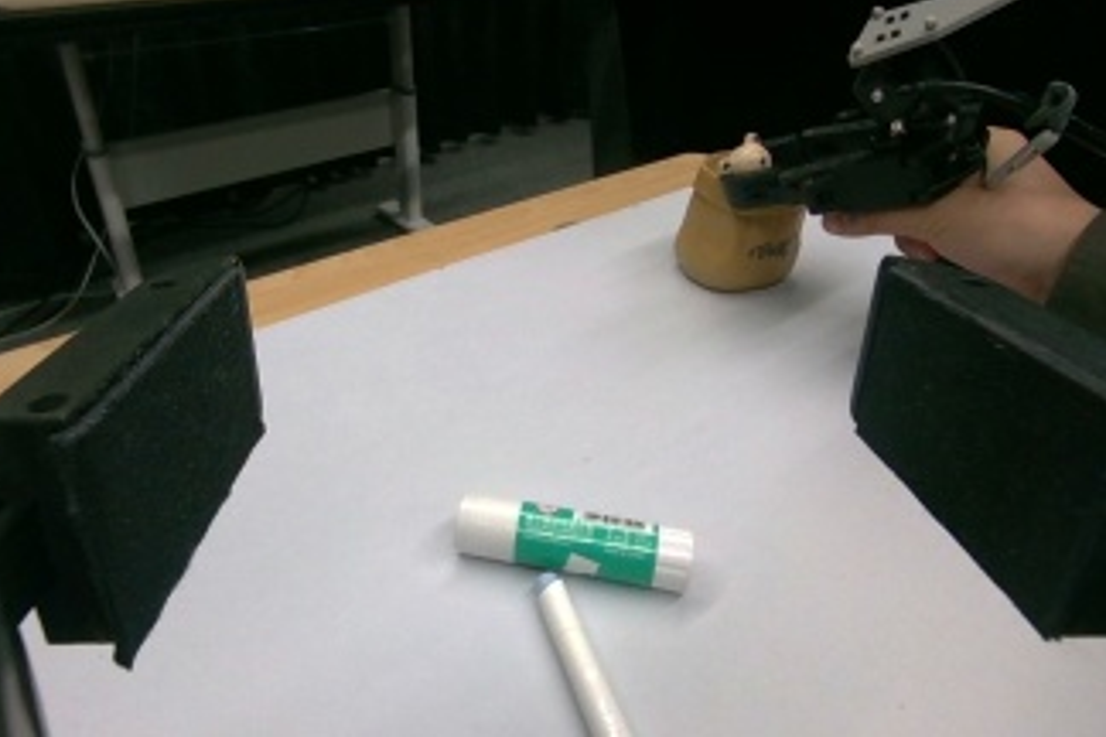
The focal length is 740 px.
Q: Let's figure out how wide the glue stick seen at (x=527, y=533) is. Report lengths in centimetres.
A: 2.3
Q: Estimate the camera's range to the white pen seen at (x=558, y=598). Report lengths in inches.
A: 11.4
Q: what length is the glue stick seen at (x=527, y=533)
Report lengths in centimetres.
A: 9.4
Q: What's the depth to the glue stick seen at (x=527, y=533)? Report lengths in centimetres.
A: 30.2
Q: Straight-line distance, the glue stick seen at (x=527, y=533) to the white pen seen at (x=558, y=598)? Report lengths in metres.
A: 0.028
